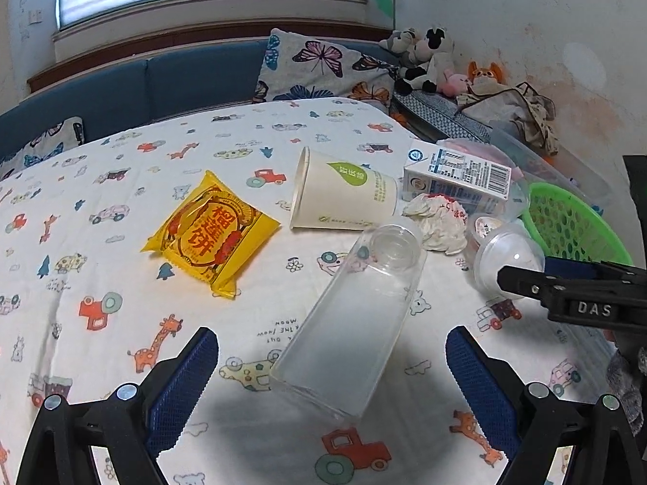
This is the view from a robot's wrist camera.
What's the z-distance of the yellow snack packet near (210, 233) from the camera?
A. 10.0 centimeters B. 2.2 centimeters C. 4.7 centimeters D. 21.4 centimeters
D

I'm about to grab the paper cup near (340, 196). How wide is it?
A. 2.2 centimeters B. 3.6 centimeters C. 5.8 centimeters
C

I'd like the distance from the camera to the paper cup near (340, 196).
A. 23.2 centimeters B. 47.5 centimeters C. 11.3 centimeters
A

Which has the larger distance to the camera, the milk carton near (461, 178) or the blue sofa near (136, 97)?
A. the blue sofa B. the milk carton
A

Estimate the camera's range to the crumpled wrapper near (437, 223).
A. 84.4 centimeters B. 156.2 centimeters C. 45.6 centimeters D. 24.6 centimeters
D

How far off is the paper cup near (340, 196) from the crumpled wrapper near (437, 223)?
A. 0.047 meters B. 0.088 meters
B

